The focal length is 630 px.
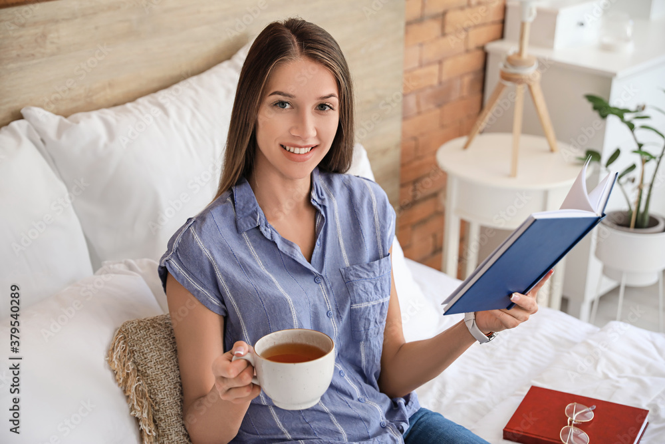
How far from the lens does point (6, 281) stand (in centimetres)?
107

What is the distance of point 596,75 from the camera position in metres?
2.12

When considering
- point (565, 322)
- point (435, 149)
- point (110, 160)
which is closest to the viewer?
point (110, 160)

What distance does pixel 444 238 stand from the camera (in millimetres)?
2127

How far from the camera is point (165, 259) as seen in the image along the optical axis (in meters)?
0.96

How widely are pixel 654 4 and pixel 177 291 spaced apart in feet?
8.18

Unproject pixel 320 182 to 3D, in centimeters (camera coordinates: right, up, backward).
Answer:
(-2, 7, -113)

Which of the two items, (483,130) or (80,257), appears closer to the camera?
(80,257)

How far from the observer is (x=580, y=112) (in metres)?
2.21

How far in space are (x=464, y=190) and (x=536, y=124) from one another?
0.57 meters

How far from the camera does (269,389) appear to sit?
712 millimetres

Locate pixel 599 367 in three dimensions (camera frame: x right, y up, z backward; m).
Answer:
(0.56, -0.30, -1.32)

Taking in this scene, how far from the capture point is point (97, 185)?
1229mm

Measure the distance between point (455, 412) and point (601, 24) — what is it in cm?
182

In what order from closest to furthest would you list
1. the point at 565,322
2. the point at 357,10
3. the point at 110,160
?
the point at 110,160, the point at 565,322, the point at 357,10

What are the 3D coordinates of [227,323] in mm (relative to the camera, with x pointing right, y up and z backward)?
(-166, -161, -1000)

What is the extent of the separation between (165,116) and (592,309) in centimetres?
177

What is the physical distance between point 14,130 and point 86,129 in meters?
0.13

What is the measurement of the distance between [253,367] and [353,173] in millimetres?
841

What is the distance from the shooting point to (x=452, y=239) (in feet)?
6.97

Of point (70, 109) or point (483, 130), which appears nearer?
point (70, 109)

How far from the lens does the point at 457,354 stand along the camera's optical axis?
104 centimetres
